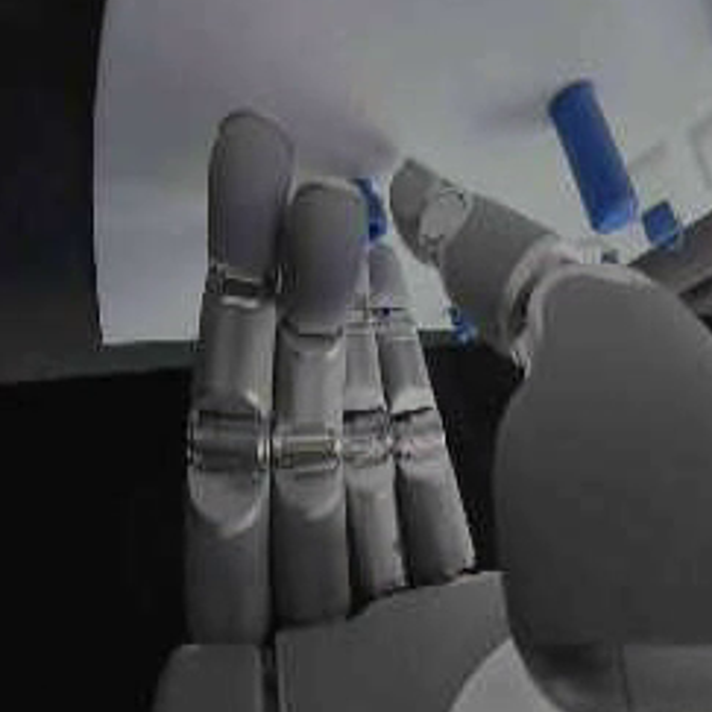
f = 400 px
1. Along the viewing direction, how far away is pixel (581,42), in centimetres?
Roughly 8.9 centimetres.
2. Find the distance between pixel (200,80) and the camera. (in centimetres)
Roughly 8.3 centimetres.
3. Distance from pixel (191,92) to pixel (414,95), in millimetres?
Roughly 58 millimetres.
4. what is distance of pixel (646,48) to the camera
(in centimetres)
Roughly 9.0 centimetres.
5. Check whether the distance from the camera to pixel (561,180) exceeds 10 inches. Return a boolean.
False
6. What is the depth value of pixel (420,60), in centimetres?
Roughly 9.0 centimetres.
